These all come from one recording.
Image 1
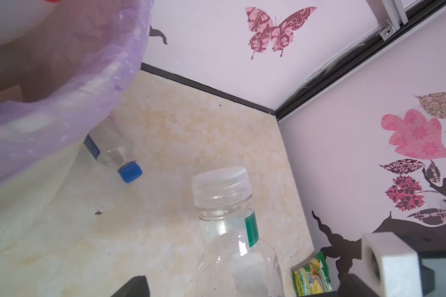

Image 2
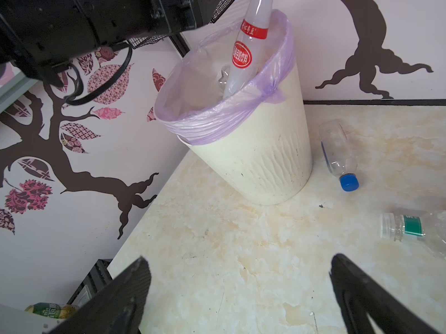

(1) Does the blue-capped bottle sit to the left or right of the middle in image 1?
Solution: left
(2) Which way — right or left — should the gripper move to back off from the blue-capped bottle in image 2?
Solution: left
